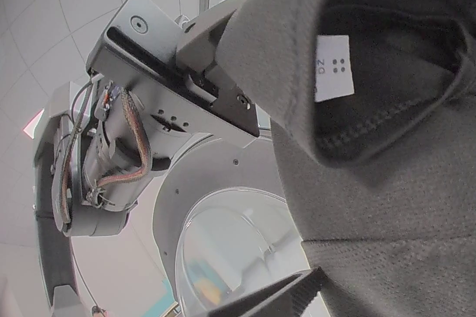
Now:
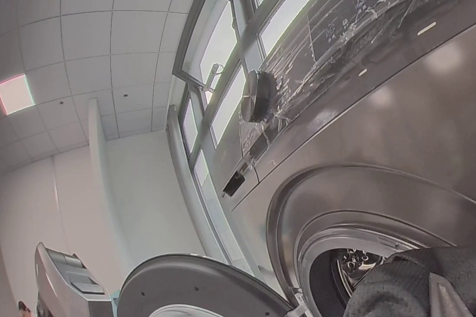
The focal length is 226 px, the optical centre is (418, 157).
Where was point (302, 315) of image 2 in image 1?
hidden
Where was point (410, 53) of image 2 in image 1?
out of view
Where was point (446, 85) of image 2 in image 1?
out of view
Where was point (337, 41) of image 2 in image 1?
out of view
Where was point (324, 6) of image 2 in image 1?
out of view
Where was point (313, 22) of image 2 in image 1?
out of view
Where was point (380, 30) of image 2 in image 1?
out of view
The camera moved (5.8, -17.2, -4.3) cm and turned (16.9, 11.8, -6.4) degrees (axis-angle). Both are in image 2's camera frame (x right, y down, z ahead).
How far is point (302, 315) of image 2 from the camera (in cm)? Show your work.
Match in image 1: hidden, so can't triangulate
Depth by eye ≈ 32.5 cm
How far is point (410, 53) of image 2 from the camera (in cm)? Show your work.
Match in image 1: out of view, so can't triangulate
Depth by eye ≈ 13.9 cm
